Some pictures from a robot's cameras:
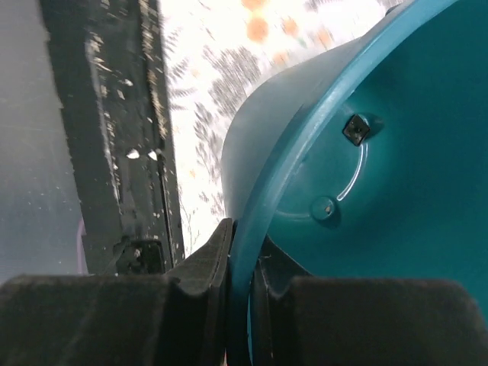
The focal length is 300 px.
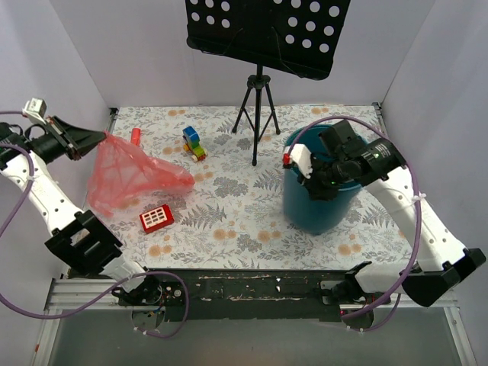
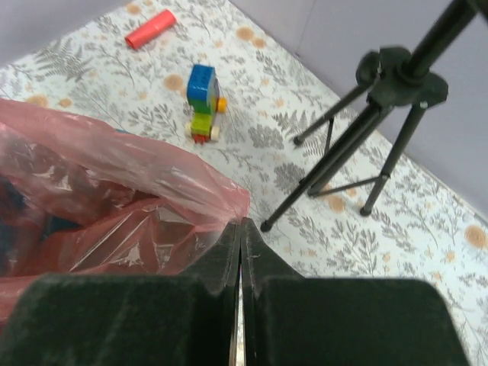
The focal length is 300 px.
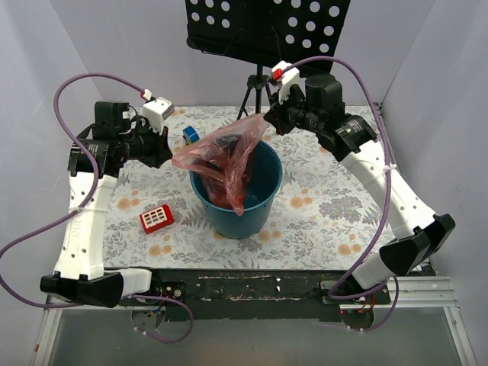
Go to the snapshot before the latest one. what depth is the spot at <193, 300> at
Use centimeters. The spot at <193, 300> sits about 3.6cm away.
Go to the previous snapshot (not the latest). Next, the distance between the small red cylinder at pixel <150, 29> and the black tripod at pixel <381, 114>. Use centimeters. Straight line: 55.3cm.
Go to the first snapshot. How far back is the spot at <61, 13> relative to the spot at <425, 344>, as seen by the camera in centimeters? That's about 32.9cm.
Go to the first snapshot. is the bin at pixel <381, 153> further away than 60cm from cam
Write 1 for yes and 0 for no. 0
